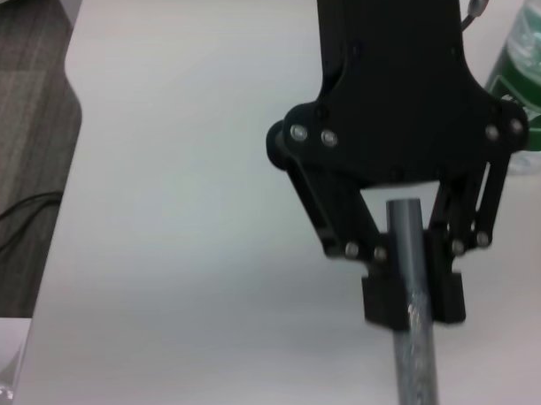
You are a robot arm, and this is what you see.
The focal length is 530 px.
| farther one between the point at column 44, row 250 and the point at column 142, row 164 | point at column 44, row 250 |
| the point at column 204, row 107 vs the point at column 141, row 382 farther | point at column 204, row 107 |
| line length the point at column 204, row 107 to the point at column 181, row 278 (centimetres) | 12.9 |
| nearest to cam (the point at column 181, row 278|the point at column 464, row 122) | point at column 464, row 122 |
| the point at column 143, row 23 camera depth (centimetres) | 42.1 |
